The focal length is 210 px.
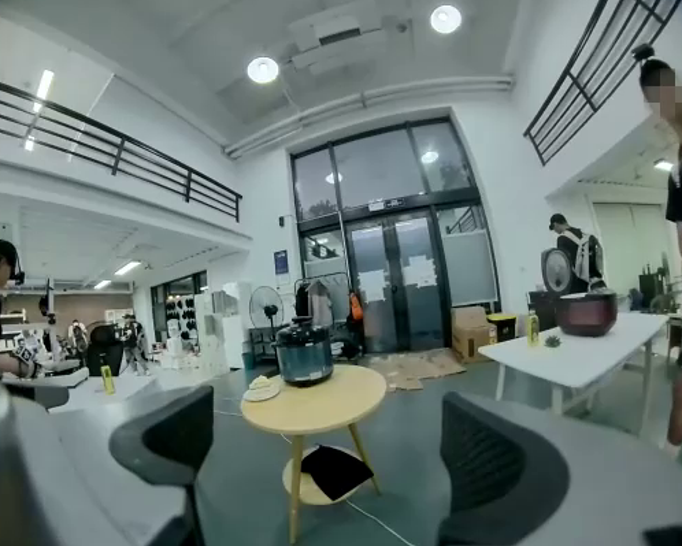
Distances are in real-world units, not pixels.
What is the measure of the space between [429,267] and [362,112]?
3372mm

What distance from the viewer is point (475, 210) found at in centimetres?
345.9

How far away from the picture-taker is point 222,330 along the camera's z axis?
141.42 inches

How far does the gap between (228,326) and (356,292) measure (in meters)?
2.54

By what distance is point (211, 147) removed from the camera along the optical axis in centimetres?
360.9

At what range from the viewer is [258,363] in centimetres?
352.5

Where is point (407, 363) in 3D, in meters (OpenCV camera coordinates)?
(1.006, 1.327, 2.845)

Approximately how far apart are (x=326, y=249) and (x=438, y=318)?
2422 millimetres

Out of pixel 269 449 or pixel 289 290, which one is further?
pixel 289 290

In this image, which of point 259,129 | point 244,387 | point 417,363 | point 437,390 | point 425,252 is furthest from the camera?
point 259,129

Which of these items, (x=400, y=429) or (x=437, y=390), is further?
(x=437, y=390)

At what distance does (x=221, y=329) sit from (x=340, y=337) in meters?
2.36

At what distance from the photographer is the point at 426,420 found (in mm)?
1359

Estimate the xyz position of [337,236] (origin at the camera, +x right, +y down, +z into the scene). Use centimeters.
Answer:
(-6.3, -71.5, 397.9)

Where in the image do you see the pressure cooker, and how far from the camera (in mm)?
(304, 353), 795 mm

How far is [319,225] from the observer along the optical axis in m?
4.01

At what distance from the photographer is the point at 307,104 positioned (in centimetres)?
366.0

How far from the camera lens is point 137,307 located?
4801mm
